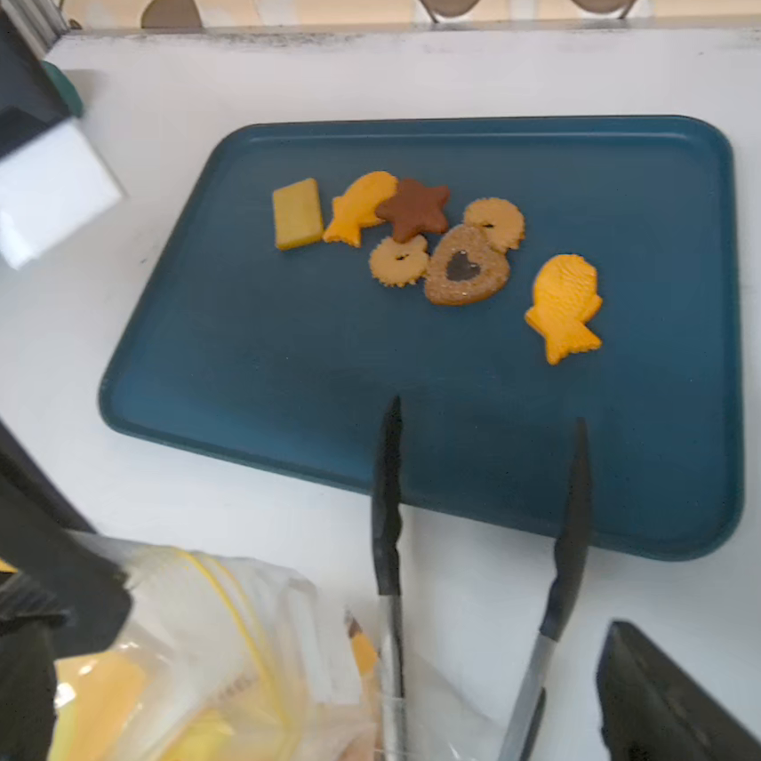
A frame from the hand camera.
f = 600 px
<question>How long is it, the blue tray at (269, 351)?
[A] 38.6 centimetres
[B] 26.6 centimetres</question>
<answer>[A]</answer>
